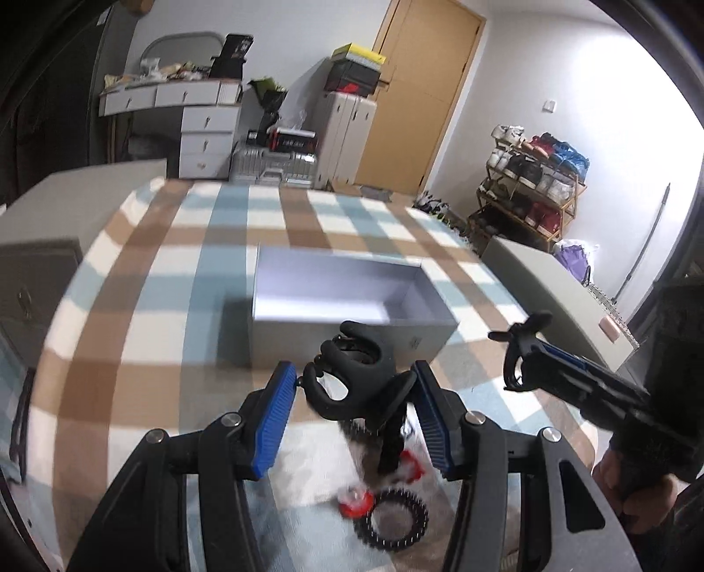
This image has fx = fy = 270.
Q: Need the farther of point (262, 103) and point (248, 310) from the camera.
A: point (262, 103)
Q: Checking: how far is point (397, 529) from my camera right now, in inches? A rough figure will do.
A: 6 inches
Q: Tell me the distance between the camera and point (481, 416). Use inches. A rough figure will do.
A: 3 inches
Q: Which has the larger distance to the camera, point (296, 406) or point (333, 511)?
A: point (296, 406)
Q: I want to know how far point (373, 203) is from the camera. Use inches. A rough figure will do.
A: 25 inches
Q: Judging from the image, how far is point (373, 203) from point (296, 406), in inches? A rough figure will do.
A: 21 inches
Q: what is distance between point (262, 103) and point (397, 529)
Use inches. A rough figure will do.
A: 80 inches
